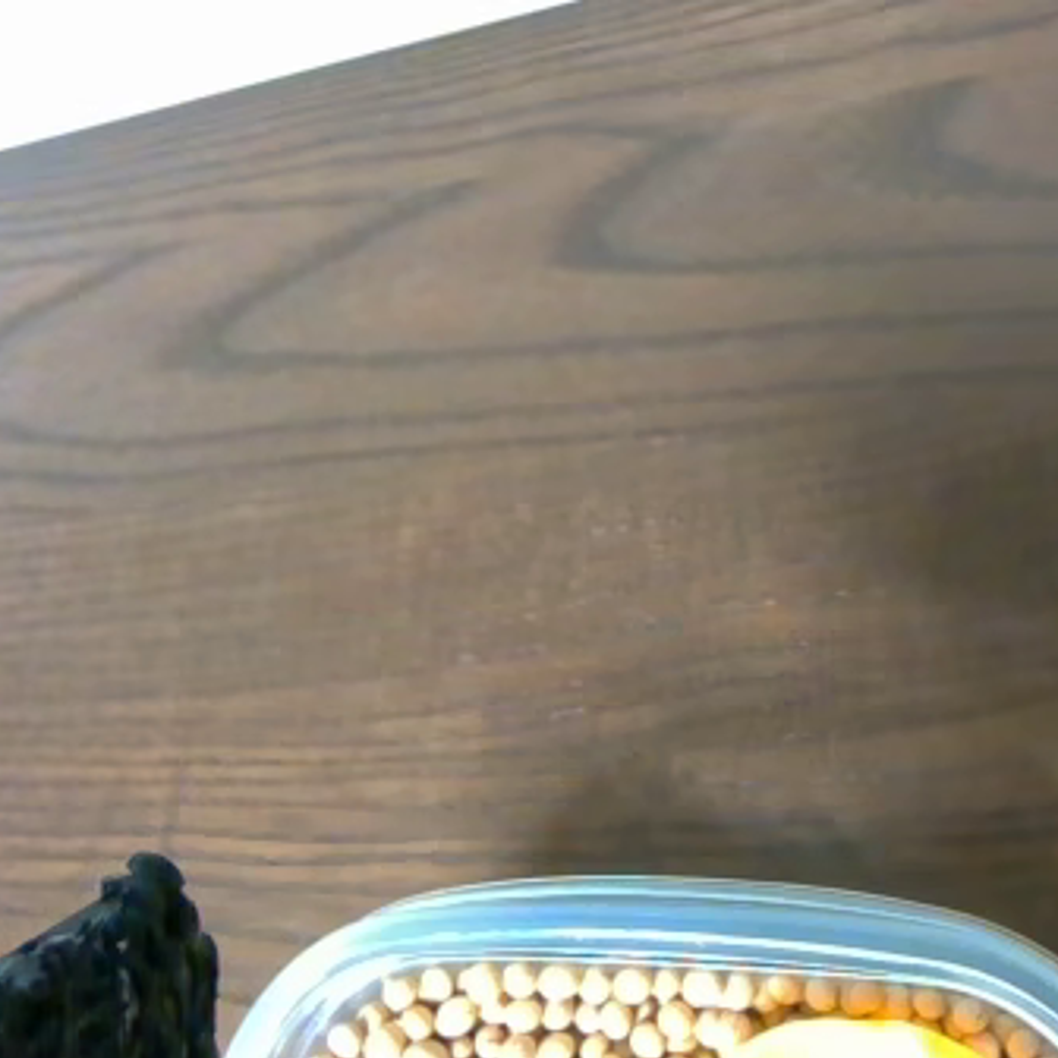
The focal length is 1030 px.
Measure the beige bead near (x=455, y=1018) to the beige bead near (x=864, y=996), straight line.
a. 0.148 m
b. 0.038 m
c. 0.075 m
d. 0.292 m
c. 0.075 m
